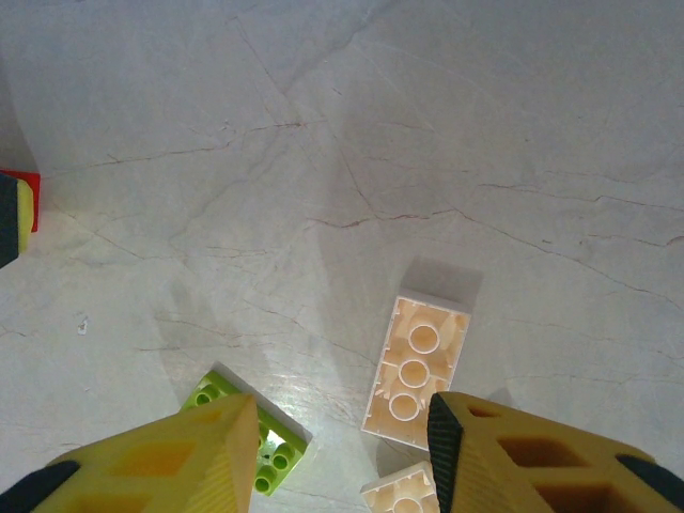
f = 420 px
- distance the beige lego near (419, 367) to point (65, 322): 19.1 centimetres.
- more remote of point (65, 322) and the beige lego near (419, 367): Point (65, 322).
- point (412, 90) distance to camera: 18.7 centimetres.
